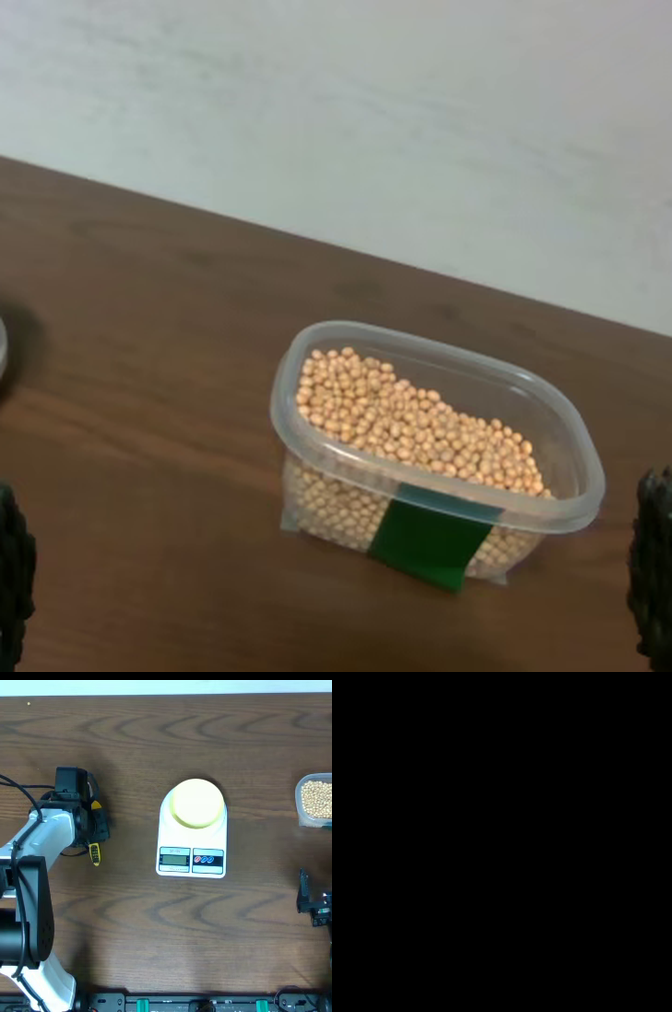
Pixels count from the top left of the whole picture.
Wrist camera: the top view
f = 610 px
The beans located at <412, 420> has a depth from the camera of 31.6 cm.
With respect to the fingers, the beans located at <412, 420> is located on the right.
